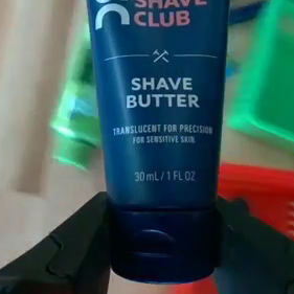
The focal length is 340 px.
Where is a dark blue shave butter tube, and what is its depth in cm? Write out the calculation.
Position in the image: (156, 122)
Edges: (100, 124), (221, 124)
Size in pixels = 221 − 100 = 121 px
Physical size ≈ 3.1 cm
Distance = focal length × physical size ÷ size in pixels = 340 × 3.1 ÷ 121 = 8.7 cm
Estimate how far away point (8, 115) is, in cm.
22.8
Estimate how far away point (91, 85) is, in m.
0.218
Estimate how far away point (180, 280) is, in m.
0.086
